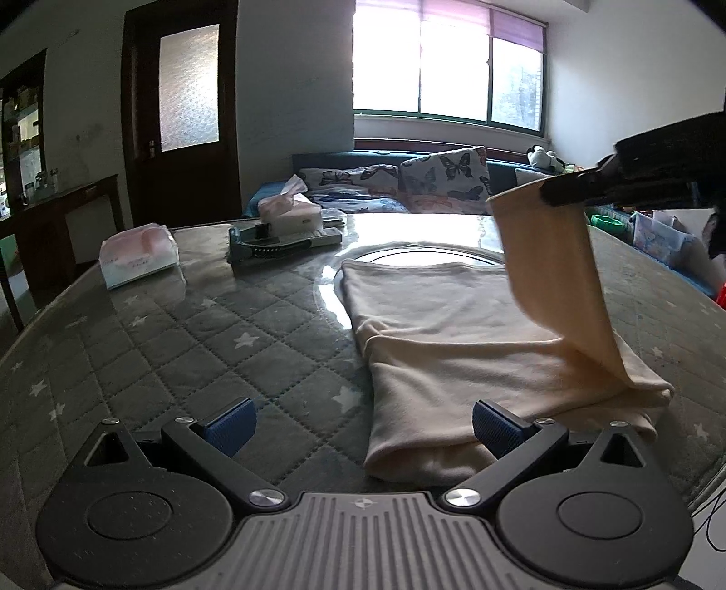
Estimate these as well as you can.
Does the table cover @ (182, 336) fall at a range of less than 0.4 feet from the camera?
no
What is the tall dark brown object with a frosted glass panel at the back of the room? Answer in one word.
Door
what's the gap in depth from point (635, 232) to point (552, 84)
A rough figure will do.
2 feet farther.
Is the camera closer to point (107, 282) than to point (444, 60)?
yes
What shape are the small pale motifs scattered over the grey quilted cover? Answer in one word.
Star
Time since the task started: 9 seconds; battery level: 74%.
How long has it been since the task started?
It has been 9 seconds since the task started.
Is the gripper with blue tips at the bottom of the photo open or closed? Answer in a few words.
It is open.
